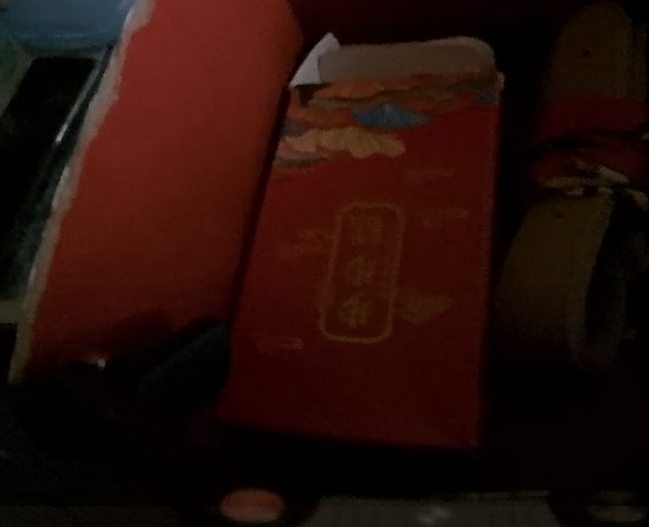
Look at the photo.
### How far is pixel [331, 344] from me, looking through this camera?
18.9cm

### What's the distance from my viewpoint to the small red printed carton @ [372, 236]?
19.9cm

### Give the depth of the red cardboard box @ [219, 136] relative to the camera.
19.2cm

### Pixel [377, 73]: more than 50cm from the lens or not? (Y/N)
N

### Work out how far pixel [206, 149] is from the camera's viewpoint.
18.6cm

